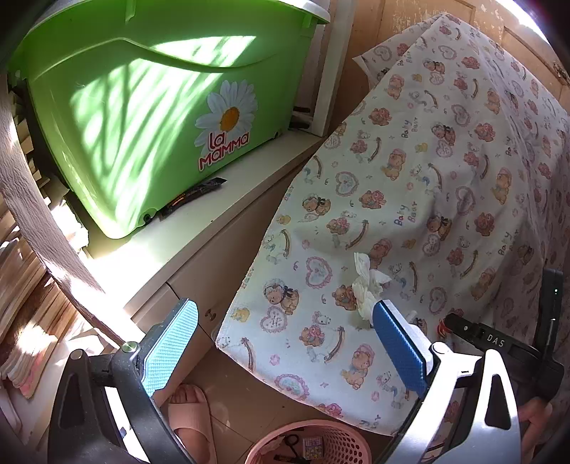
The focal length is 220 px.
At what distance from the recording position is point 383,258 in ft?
0.799

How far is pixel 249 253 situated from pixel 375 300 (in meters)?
0.246

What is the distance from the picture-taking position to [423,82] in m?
0.216

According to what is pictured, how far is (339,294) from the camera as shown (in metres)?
0.232

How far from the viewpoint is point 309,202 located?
11.24 inches

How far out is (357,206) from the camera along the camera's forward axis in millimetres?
261

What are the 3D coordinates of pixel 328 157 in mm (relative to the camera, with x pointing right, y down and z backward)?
(66, -115, -296)

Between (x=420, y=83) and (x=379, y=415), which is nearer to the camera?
(x=379, y=415)

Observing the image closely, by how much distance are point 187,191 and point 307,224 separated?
161mm

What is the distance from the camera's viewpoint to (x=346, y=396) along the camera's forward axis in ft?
0.534

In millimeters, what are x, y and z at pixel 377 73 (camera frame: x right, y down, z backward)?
(175, -307, -294)

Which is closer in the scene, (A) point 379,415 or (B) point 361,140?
(A) point 379,415

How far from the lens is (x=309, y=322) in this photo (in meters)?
0.211

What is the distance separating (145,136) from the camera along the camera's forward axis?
158 mm

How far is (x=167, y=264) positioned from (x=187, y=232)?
0.151 feet

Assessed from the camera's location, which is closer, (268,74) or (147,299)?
(147,299)

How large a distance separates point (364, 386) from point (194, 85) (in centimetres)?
34.0

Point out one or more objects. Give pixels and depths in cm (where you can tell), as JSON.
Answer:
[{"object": "pink basket", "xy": [313, 443]}, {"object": "green La Mamma bin", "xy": [142, 125], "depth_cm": 14.7}, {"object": "tissue", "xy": [366, 286], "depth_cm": 22.6}]
